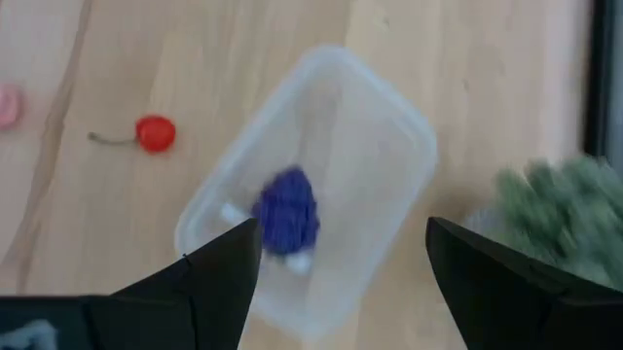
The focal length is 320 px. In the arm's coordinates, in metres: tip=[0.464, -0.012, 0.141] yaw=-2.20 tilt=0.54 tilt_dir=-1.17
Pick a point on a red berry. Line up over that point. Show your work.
Red berry: at (154, 126)
Where the gripper would land: (284, 220)
Gap right in the image ≈ -0.084 m
Gap up in the image ≈ 0.060 m
Image right, in the arm's axes = (cos(yaw), sin(yaw)) = (cos(-2.20), sin(-2.20)) = (-0.589, -0.808)
Image up, in the arm's axes = (-sin(yaw), cos(yaw)) = (0.808, -0.589)
Move = gap right × image right + gap up × image up = -0.084 × (-0.589, -0.808) + 0.060 × (0.808, -0.589) = (0.098, 0.033) m
Target = tip + move = (0.464, -0.012) + (0.098, 0.033) = (0.562, 0.021) m
Length of the move = √(0.098² + 0.033²) = 0.103 m
Lined up to begin with (within 0.02 m)? 0.103 ≥ 0.02, so no
